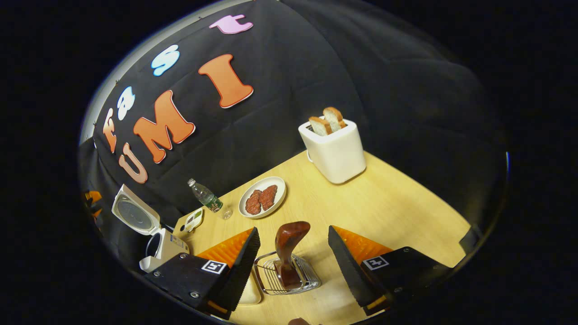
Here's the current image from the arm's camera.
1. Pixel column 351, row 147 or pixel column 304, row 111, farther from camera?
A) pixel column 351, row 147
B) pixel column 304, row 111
B
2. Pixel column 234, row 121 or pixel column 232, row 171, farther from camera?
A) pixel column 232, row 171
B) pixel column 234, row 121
A
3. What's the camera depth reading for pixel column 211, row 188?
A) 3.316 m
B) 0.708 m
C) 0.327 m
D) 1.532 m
B
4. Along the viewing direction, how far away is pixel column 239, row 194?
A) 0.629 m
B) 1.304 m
A
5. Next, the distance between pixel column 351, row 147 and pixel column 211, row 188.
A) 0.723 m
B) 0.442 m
A
